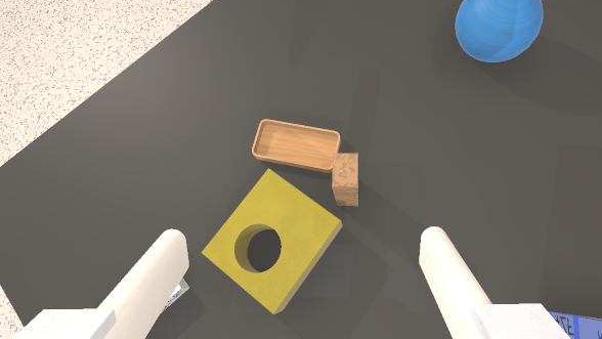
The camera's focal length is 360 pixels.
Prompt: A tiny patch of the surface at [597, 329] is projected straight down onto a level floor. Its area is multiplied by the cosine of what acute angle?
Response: roughly 90°

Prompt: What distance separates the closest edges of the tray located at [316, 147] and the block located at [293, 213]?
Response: roughly 0.013m

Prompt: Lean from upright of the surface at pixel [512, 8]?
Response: roughly 67°

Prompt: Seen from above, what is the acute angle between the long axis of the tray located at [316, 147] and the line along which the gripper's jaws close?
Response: roughly 13°

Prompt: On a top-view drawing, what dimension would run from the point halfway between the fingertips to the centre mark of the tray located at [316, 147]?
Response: roughly 0.099m

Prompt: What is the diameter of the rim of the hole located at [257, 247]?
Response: roughly 0.035m

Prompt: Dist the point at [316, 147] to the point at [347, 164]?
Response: roughly 0.080m

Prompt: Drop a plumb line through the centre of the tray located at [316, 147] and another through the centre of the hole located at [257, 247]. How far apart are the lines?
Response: roughly 0.091m

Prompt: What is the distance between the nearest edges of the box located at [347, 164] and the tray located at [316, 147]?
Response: roughly 0.008m

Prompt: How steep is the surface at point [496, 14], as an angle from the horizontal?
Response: roughly 36°

